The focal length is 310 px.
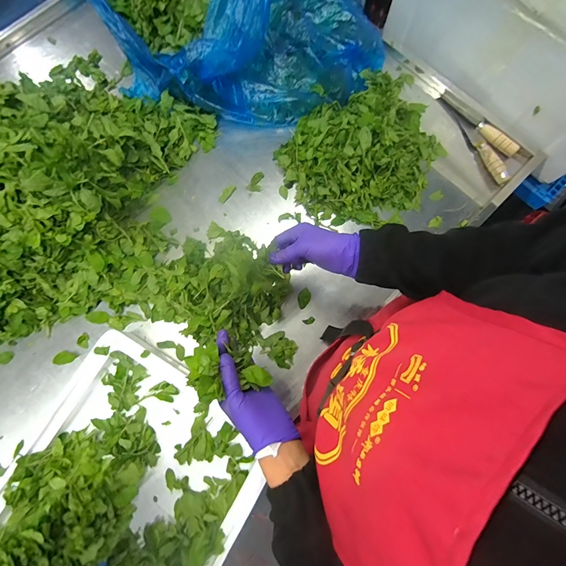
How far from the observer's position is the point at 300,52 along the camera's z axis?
24.68 inches

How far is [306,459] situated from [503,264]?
1.086 ft

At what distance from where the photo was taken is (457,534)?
0.161m

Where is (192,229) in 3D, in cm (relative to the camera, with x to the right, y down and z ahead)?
(-18.8, -11.1, 64.1)

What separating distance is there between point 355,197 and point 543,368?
1.595 ft

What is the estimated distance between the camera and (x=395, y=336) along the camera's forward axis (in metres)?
0.333

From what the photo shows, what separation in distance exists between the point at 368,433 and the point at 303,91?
66.3cm

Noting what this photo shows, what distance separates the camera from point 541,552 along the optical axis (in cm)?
15.0

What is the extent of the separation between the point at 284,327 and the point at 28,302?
0.465m

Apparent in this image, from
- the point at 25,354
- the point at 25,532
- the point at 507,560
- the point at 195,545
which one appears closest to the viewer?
the point at 507,560

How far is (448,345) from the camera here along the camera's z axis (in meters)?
0.251

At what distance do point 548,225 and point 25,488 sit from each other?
820 mm

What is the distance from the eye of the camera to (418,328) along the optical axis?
1.007 ft

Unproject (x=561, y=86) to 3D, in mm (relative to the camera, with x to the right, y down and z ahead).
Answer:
(502, -355, 556)

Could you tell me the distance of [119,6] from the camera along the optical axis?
2.162 ft

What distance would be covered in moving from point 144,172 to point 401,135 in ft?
1.704

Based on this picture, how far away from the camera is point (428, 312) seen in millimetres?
319

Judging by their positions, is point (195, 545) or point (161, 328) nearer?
point (195, 545)

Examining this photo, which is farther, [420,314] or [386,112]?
[386,112]

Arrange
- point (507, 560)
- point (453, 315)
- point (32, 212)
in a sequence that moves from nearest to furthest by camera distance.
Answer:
1. point (507, 560)
2. point (453, 315)
3. point (32, 212)

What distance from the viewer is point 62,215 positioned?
1.749 ft

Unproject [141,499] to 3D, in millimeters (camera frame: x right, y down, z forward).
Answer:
(-228, 350, 498)

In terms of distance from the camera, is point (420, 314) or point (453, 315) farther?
point (420, 314)
